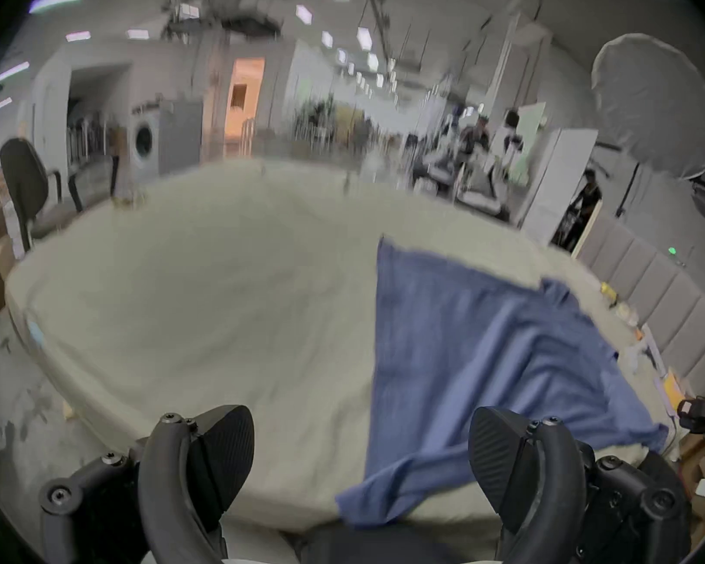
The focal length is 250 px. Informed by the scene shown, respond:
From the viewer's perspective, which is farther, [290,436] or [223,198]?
[223,198]

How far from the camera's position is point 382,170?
4.507 meters

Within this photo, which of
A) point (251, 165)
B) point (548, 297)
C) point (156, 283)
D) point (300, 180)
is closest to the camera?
point (156, 283)

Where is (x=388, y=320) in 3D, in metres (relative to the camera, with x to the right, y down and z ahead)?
(0.047, 0.051, 0.318)

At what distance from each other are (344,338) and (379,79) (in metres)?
7.203

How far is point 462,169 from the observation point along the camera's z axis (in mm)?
3521

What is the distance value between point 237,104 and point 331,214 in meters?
7.441

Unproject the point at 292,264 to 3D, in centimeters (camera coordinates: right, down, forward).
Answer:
(-9.4, -2.8, 38.0)

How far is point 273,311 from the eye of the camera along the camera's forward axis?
11.57 inches

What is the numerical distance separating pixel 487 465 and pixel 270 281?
0.326m

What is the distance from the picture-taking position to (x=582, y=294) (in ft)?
2.064

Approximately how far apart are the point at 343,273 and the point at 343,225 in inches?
7.29

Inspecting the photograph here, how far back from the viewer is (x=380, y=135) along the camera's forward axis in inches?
226.86

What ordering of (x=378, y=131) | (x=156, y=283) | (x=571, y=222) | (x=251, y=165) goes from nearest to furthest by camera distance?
1. (x=156, y=283)
2. (x=251, y=165)
3. (x=571, y=222)
4. (x=378, y=131)

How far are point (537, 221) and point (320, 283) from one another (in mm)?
3572

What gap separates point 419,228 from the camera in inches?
25.23

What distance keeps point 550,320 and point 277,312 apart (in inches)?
21.30

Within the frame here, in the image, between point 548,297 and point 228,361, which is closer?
point 228,361

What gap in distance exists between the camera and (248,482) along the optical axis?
5.38 inches

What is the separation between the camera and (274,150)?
4.424 metres

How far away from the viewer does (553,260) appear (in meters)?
0.846

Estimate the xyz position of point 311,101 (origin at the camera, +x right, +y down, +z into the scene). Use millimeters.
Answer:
(-1116, -4731, 5311)

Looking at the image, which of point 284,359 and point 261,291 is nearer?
point 284,359
